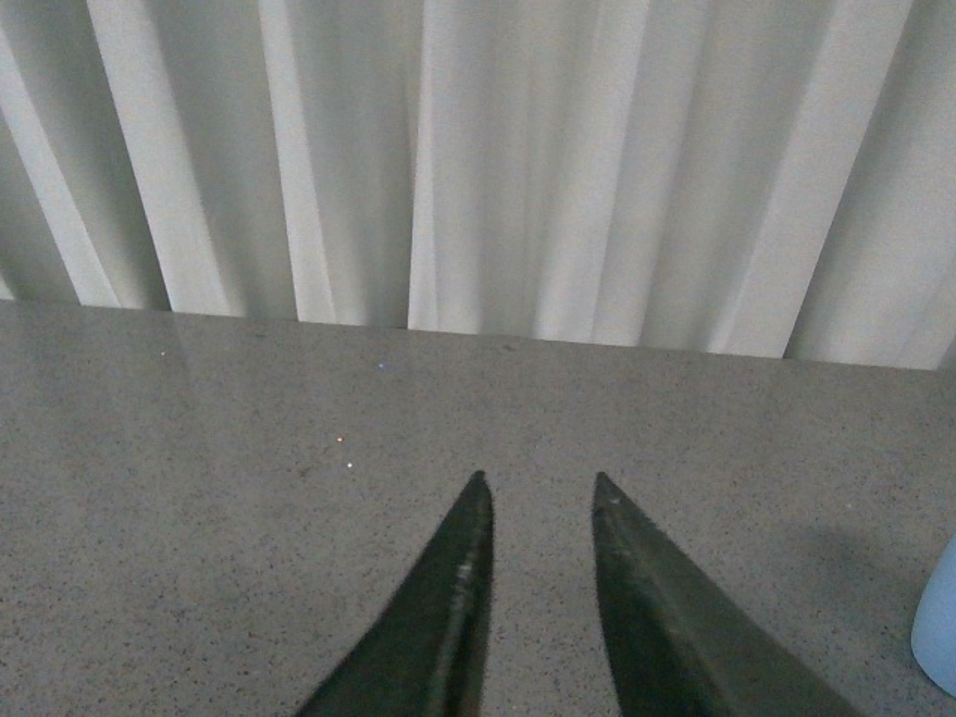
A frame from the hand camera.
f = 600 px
[request] The gripper should point straight at the blue cup. How far must it move in each in-plane direction?
A. 0.26 m to the left and 0.24 m down
B. 0.26 m to the right and 0.24 m down
C. 0.26 m to the right and 0.24 m up
D. 0.26 m to the left and 0.24 m up
[reply] B. 0.26 m to the right and 0.24 m down
[request] Say the depth of the blue cup.
A. 0.24 m
B. 0.35 m
[reply] B. 0.35 m
